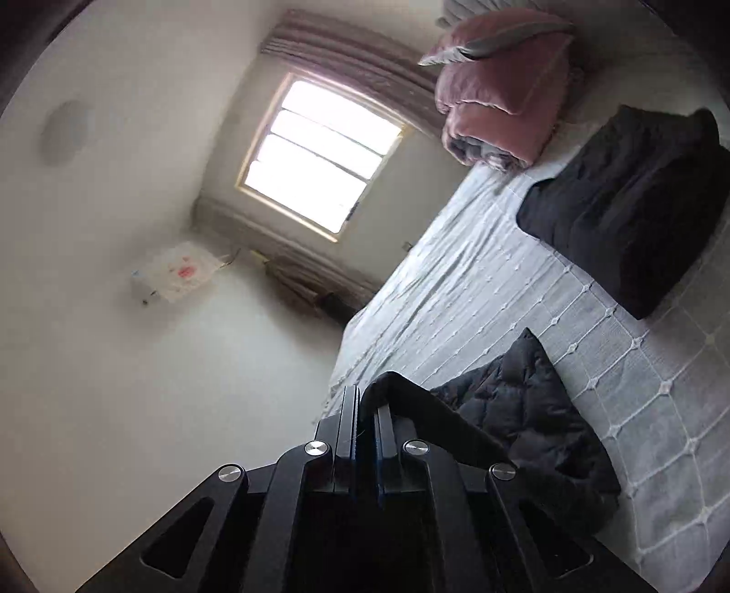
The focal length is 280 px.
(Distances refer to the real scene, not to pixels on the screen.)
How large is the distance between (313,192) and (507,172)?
2143 mm

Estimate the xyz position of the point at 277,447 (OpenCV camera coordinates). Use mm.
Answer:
(-630, 902, 1712)

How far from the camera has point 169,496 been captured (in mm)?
1060

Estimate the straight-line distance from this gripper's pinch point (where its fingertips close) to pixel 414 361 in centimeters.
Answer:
64.7

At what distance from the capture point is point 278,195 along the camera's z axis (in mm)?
2588

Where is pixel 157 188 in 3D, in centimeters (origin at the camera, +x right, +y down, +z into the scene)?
(-191.0, -116.7, 177.1)

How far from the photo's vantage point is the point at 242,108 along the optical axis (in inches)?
79.24

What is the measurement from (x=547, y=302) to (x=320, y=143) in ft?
8.589

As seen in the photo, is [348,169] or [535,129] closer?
[535,129]

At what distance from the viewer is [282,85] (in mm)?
1878

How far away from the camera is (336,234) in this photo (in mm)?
2701

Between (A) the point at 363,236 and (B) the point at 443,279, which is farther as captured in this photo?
(A) the point at 363,236

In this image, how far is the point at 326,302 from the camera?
2.650 metres

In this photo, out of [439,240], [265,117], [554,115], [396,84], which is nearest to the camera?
[554,115]

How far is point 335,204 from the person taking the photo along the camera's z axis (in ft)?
8.447

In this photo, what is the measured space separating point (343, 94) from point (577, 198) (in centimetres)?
254.6

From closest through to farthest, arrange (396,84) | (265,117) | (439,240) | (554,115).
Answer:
1. (554,115)
2. (439,240)
3. (396,84)
4. (265,117)

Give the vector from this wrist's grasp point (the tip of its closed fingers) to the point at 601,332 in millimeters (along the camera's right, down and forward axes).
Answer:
(296, -18, 133)

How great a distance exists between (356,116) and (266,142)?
952mm

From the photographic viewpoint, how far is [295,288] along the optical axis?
2506mm

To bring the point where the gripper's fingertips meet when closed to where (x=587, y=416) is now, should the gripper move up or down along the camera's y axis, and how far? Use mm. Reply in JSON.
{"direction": "down", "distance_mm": 74}

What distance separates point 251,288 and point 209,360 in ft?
3.022

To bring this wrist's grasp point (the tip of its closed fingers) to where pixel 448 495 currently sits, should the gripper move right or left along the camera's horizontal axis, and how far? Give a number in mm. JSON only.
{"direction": "right", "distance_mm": 19}

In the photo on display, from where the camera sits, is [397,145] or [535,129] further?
[397,145]

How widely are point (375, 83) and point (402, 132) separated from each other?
0.530 m

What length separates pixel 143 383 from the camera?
139.5 centimetres

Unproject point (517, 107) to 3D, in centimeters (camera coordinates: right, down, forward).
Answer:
(40.8, -57.4, 51.5)
